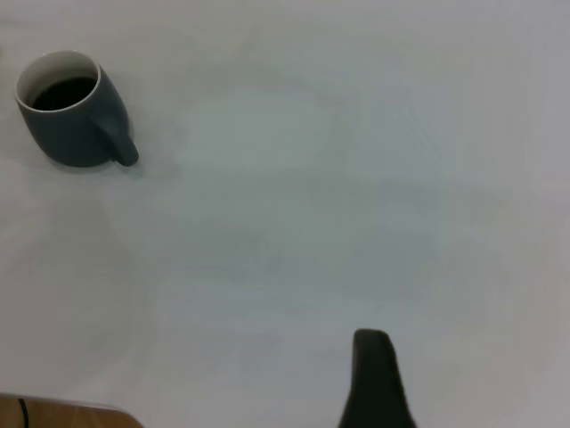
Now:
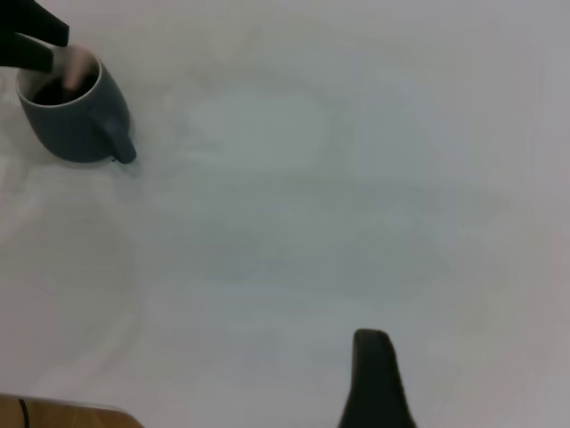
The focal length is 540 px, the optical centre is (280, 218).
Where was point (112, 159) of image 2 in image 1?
[114, 162]
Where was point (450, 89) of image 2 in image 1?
[447, 90]
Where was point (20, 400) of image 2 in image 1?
[20, 400]
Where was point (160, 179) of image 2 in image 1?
[160, 182]
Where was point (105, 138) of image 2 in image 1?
[105, 142]
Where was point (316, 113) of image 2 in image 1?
[314, 115]
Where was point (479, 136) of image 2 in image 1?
[477, 136]
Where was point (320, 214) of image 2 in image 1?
[319, 215]
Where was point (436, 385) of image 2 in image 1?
[436, 384]
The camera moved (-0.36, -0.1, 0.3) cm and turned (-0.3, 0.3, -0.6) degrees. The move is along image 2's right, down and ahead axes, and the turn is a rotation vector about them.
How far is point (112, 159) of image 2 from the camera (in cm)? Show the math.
Match in image 1: (114, 162)
Lens distortion: small
Without the rotation = (114, 162) rotated by (0.3, -0.3, 0.6) degrees = (111, 157)
Parallax in y = 157 - 159 = -2 px, too small to triangulate
Depth by eye ~ 58.8 cm
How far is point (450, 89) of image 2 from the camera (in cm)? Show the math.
Match in image 1: (447, 90)
Lens distortion: small
Without the rotation = (447, 90) rotated by (0.3, -0.3, 0.6) degrees = (445, 89)
Parallax in x = 445 - 450 = -5 px, too small to triangulate
Depth by eye ~ 64.9 cm
